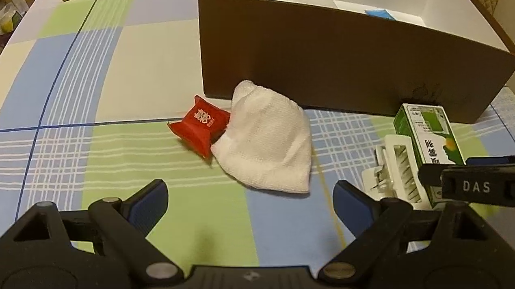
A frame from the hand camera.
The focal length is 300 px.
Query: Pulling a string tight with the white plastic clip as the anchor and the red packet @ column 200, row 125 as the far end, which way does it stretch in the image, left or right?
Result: Left.
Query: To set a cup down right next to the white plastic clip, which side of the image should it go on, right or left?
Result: Right.
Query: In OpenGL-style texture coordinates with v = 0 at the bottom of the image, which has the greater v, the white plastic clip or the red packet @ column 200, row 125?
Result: The red packet.
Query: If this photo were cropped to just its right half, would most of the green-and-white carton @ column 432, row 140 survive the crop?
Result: Yes.
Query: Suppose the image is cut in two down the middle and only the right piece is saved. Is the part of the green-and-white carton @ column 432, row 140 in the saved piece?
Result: Yes.
